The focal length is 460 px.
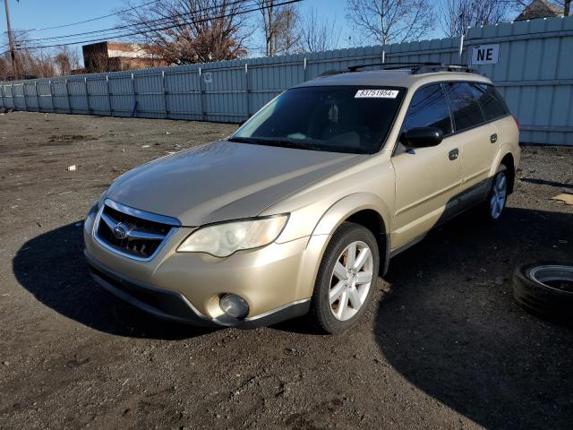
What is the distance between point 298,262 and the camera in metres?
2.67

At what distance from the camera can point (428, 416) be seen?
2.38m

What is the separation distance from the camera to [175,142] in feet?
46.0

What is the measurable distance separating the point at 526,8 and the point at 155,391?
33.2 meters

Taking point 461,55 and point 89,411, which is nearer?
point 89,411

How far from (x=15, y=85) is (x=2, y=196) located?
131 feet

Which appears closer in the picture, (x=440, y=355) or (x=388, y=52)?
(x=440, y=355)

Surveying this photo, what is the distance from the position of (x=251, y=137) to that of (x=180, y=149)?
28.8 feet

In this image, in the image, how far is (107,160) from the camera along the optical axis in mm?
11031

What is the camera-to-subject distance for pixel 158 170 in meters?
3.50

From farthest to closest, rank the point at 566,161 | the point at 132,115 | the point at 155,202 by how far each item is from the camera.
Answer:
the point at 132,115 > the point at 566,161 > the point at 155,202

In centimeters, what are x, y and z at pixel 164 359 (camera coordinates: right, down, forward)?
(-77, 91, 291)

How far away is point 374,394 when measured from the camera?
256 centimetres

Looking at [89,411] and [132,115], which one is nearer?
[89,411]

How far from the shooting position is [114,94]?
2789cm

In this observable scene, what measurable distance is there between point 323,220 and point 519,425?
4.82ft

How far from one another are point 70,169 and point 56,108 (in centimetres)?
2923

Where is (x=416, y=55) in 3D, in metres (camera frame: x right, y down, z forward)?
(3.64, -4.45, 12.89)

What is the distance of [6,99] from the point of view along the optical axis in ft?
142

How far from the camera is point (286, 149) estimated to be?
369 cm

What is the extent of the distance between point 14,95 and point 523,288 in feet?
155

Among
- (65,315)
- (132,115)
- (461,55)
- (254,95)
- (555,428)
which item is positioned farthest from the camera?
(132,115)

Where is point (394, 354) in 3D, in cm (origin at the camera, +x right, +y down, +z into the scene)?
(69, 89, 293)
